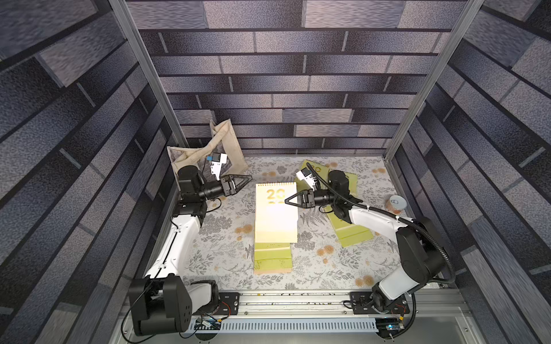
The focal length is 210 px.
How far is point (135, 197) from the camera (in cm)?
80.8
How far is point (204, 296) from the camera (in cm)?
61.1
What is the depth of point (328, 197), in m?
0.736
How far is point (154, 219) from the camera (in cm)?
94.0
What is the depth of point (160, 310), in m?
0.420
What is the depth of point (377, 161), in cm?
121.4
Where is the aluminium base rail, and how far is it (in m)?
(254, 305), 0.769 m
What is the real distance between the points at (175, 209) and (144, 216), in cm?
40.2
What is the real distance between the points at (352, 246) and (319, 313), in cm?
29.7
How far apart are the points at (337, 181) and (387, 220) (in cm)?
18.9
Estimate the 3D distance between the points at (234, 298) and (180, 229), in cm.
40.9
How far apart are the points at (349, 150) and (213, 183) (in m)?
0.900
